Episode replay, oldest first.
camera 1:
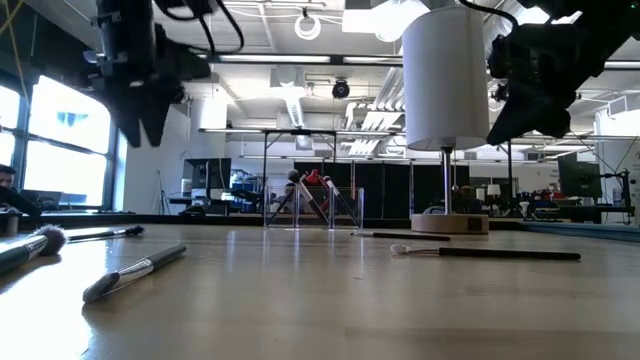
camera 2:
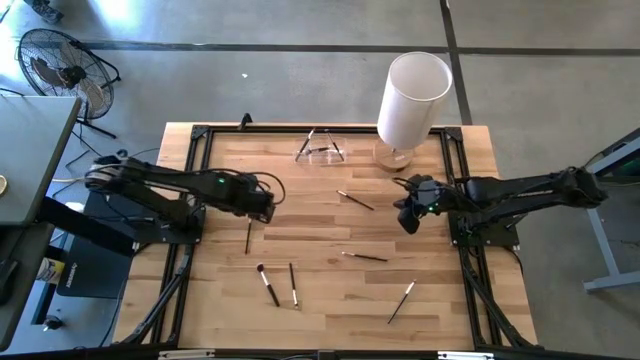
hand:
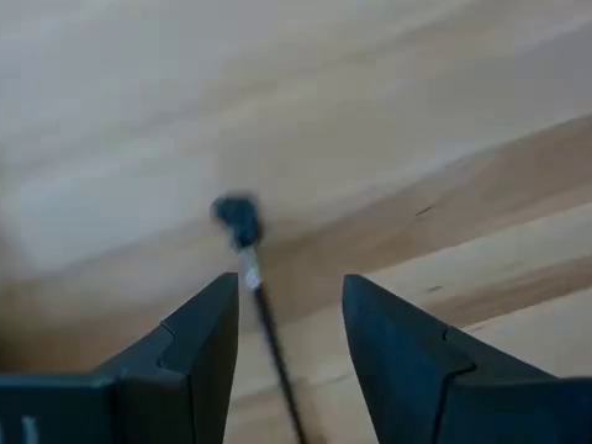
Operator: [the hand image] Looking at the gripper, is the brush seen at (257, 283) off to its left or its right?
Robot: Left
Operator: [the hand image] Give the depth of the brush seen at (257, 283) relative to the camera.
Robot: About 8.7 inches
